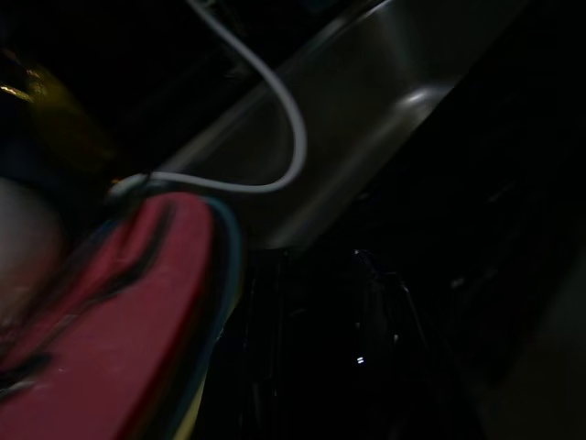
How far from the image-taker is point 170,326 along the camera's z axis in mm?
132

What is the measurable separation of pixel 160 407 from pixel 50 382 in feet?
0.216

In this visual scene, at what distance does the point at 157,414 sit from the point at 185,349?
0.85 inches

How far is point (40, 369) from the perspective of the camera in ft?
0.527

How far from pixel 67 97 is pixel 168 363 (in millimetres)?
466

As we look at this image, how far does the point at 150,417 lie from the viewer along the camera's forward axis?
112 mm

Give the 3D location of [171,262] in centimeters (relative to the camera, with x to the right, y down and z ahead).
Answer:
(-5.4, 1.7, 16.3)

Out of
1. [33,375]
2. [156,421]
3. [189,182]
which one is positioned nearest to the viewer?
[156,421]

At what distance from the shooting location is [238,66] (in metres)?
0.546

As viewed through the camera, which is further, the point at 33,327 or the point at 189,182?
the point at 189,182

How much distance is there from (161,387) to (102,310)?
2.77 inches

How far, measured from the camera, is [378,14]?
23.00 inches

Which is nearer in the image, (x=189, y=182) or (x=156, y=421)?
(x=156, y=421)

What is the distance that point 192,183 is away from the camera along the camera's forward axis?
1.517 ft

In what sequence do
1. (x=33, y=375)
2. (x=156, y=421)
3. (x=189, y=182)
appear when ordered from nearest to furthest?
(x=156, y=421)
(x=33, y=375)
(x=189, y=182)

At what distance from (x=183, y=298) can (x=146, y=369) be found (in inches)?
1.09

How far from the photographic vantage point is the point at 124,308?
16.0cm

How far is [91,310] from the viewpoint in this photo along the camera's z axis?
0.176m

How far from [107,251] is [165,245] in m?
0.058

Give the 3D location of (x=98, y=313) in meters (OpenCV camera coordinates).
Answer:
(-0.092, 0.042, 0.171)

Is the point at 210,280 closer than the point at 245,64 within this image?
Yes

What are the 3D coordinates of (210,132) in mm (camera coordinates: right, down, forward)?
(-115, -128, 507)

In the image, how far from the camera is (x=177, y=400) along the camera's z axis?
11.9cm
